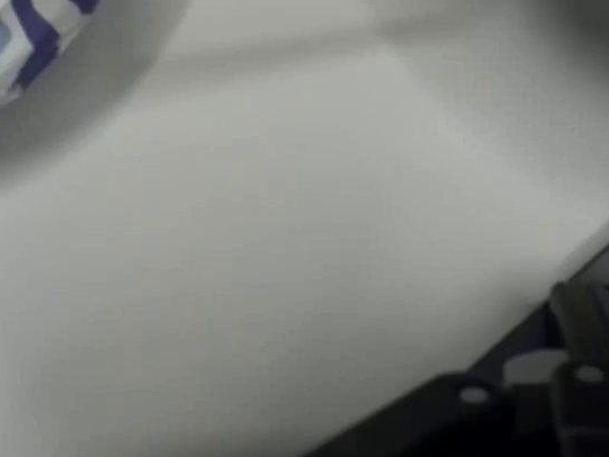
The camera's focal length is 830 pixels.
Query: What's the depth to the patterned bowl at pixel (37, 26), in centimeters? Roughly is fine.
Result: Close to 17 cm.
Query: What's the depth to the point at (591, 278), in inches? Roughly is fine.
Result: About 7 in from the camera.
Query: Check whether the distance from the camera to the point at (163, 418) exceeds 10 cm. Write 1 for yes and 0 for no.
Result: 1
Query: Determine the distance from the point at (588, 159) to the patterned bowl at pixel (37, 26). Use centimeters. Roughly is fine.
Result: Looks like 11 cm.
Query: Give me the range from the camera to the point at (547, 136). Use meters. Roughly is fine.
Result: 0.18 m, roughly.
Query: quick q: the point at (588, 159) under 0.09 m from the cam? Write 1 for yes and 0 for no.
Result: 0
